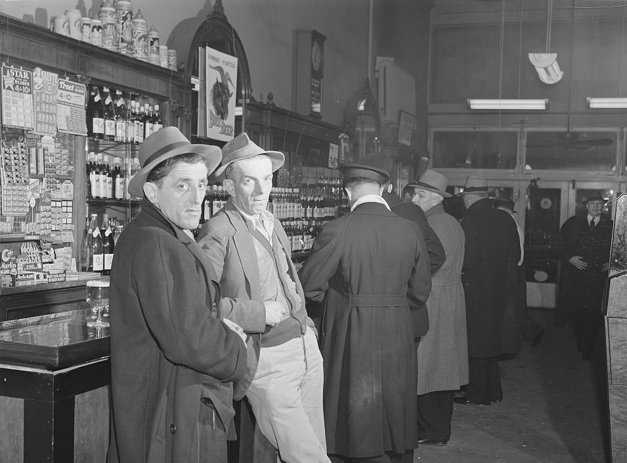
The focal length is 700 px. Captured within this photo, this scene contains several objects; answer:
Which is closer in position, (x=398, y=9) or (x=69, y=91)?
(x=69, y=91)

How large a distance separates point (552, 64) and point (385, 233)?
3.72m

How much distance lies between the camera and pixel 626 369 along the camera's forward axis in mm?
3461

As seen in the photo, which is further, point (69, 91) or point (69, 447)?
point (69, 91)

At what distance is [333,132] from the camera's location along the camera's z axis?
7.61 metres

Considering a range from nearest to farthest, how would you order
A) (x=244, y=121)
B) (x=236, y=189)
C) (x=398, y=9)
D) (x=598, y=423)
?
1. (x=236, y=189)
2. (x=598, y=423)
3. (x=244, y=121)
4. (x=398, y=9)

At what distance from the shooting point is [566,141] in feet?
20.5

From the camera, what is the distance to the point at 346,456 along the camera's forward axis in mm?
3408

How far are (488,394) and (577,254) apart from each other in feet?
5.90

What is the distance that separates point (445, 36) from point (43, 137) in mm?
3999

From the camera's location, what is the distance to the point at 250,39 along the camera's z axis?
21.0 feet

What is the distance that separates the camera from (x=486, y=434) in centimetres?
449

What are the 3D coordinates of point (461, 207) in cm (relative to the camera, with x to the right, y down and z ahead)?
(128, -21, 608)

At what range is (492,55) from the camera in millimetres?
6414

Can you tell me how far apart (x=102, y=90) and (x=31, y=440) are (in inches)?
116

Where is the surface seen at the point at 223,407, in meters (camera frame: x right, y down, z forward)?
(-0.26, 0.51, 2.06)

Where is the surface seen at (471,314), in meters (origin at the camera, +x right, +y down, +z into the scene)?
(1.20, 0.63, 5.36)

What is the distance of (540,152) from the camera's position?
6344 millimetres

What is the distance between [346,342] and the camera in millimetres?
3398

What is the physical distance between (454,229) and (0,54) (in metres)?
2.84

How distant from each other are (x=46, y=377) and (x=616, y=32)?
18.5 feet

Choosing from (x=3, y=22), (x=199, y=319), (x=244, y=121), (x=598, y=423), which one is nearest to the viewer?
(x=199, y=319)

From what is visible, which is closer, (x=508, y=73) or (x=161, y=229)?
(x=161, y=229)
